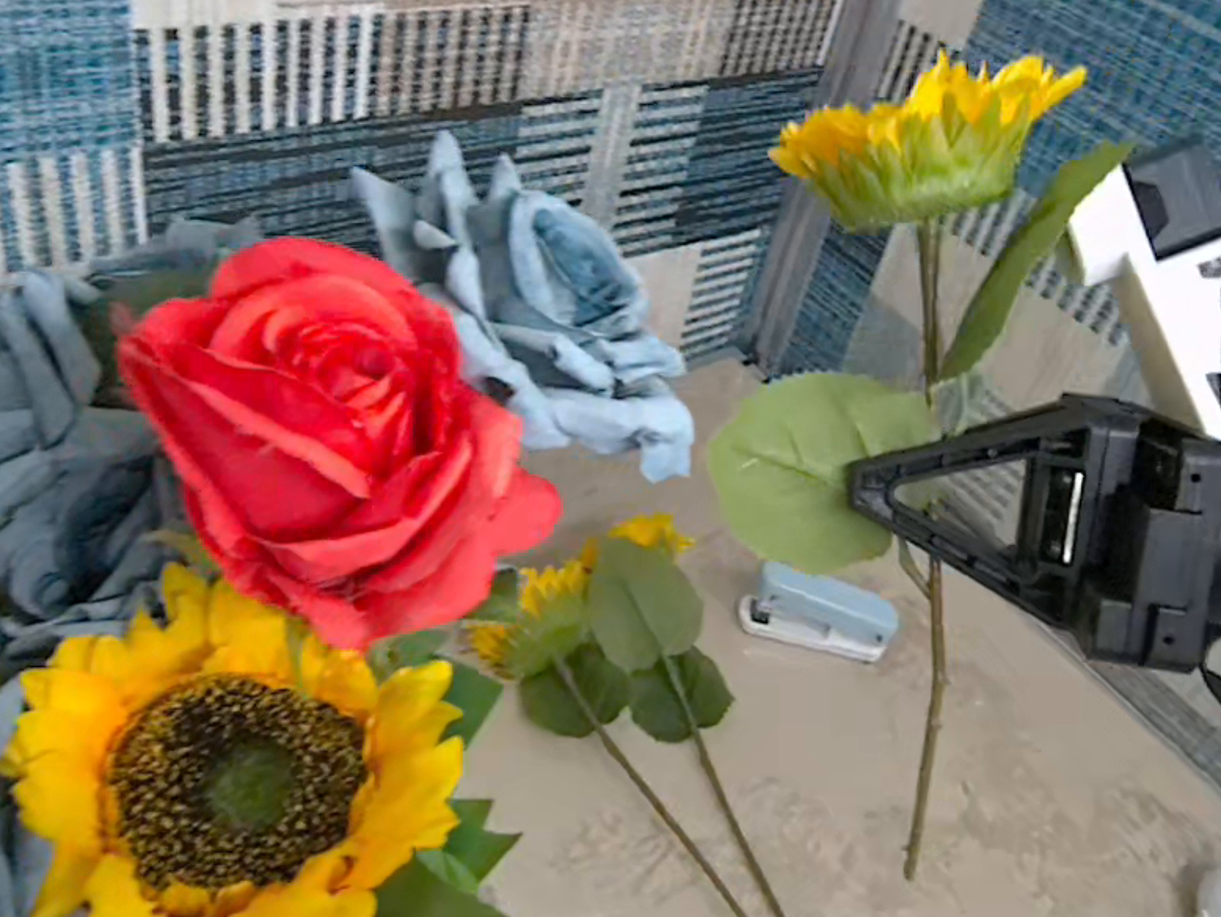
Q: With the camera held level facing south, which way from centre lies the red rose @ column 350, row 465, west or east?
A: east
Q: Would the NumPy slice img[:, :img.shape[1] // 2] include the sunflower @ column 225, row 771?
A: yes
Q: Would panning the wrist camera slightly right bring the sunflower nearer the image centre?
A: no
